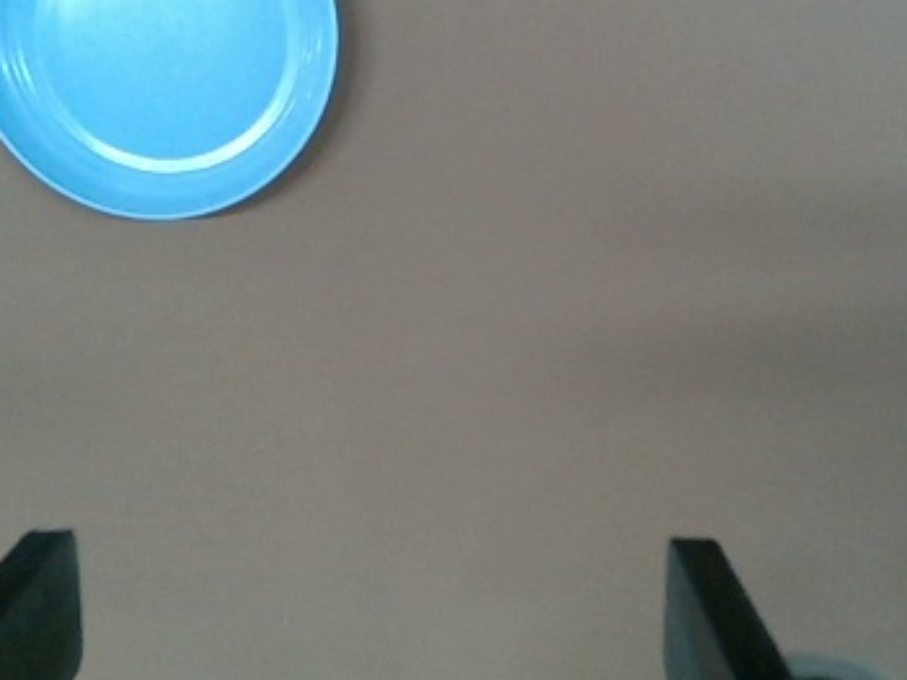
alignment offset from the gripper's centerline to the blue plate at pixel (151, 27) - left 0.146 m and up 0.107 m
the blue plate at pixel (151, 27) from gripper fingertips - 0.431 m
